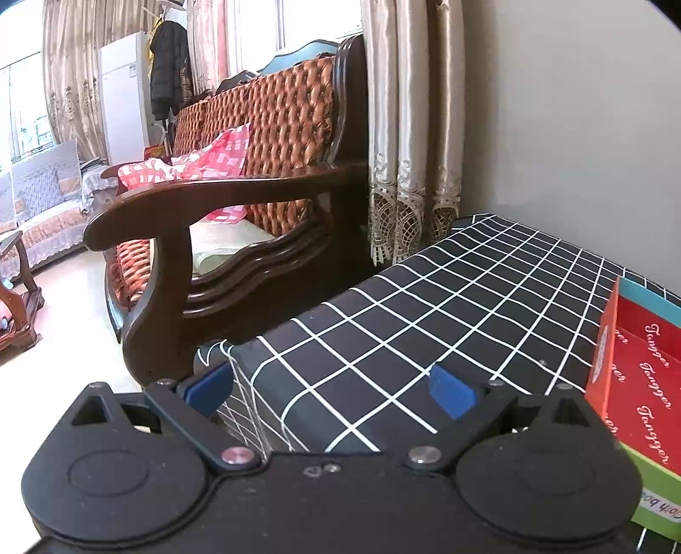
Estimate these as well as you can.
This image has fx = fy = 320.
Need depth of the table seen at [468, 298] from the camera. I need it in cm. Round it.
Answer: 32 cm
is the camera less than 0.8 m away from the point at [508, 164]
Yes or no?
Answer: Yes
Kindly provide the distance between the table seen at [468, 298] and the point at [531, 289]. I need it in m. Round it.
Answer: 0.09 m
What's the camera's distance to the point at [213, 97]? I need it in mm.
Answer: 1142 mm
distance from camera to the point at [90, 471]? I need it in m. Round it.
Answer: 0.04 m
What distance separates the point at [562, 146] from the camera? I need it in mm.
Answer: 415 mm
